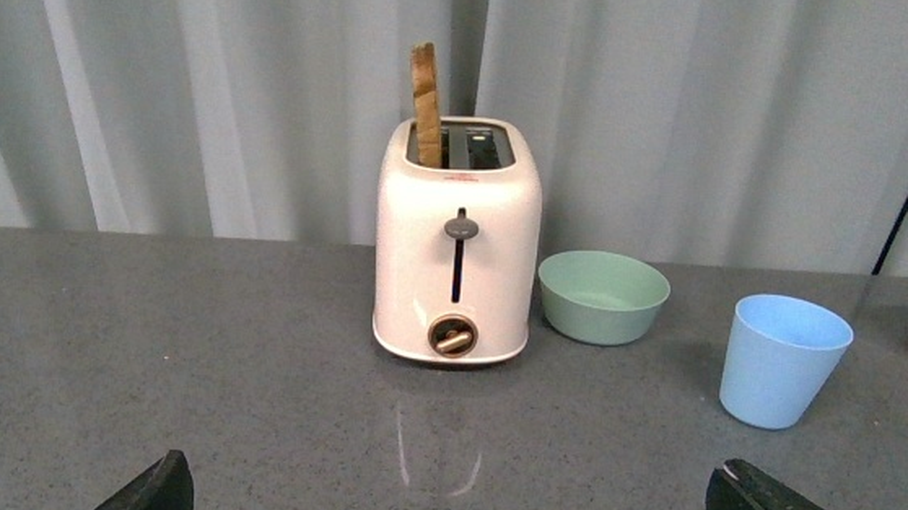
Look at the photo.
Input: From the fingertips, how far forward (along the gripper axis) is the cup at pixel (786, 344)? [centimeters] Leave out the unit.
Output: 31.2
Input: How far in front of the tool tip does the toaster sit along the approach axis, ignoring sideways offset? [centimeters] Leave out the unit.
Output: 36.3
Input: gripper axis vs the toaster: inside 4.2 cm?
Output: no
Input: The cup at pixel (786, 344) — left of the gripper or not?
Output: no
